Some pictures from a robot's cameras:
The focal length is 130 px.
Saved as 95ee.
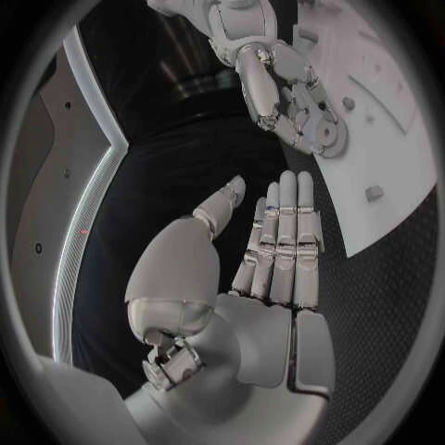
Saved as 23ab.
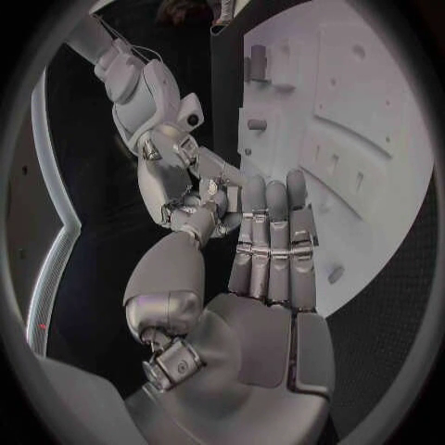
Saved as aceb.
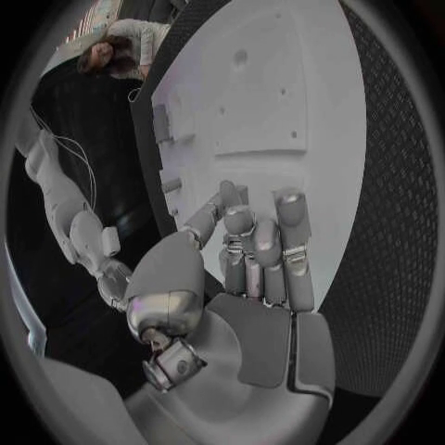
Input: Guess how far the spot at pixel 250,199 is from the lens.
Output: About 14.0 centimetres from the camera.
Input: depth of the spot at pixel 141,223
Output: Depth: 110.9 centimetres.
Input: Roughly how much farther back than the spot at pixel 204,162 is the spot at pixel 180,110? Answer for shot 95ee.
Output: The spot at pixel 180,110 is farther by 19.4 centimetres.
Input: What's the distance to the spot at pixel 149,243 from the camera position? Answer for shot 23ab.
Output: About 87.5 centimetres from the camera.
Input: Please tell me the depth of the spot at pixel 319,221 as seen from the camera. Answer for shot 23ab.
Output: It's roughly 16.2 centimetres from the lens.
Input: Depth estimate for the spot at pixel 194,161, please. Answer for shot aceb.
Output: Roughly 18.9 centimetres from the viewpoint.
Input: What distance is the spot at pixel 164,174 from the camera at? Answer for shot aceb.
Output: I'd say 27.8 centimetres.
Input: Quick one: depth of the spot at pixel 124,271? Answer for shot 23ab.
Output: It's 70.8 centimetres away.
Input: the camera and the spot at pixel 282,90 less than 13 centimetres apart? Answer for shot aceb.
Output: yep
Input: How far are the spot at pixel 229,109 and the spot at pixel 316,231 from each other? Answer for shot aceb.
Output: That's roughly 13.4 centimetres.
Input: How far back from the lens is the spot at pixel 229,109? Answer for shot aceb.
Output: It's 11.3 centimetres away.
